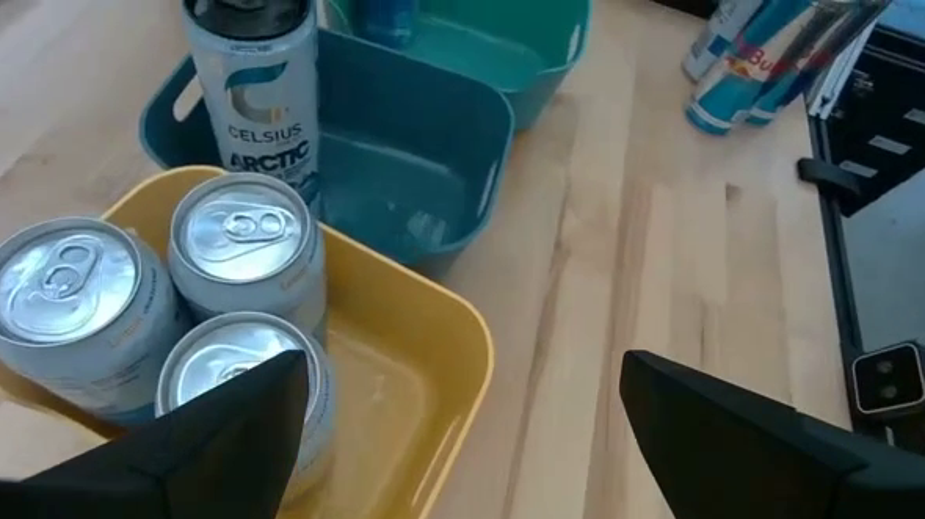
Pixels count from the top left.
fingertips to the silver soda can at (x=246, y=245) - 133 millimeters
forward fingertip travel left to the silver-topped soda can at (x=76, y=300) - 74 millimeters
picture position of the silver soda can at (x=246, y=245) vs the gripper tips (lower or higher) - higher
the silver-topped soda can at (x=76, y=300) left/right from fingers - 139 millimeters to the left
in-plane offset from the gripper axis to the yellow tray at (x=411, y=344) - 20 millimeters to the left; 79 millimeters down
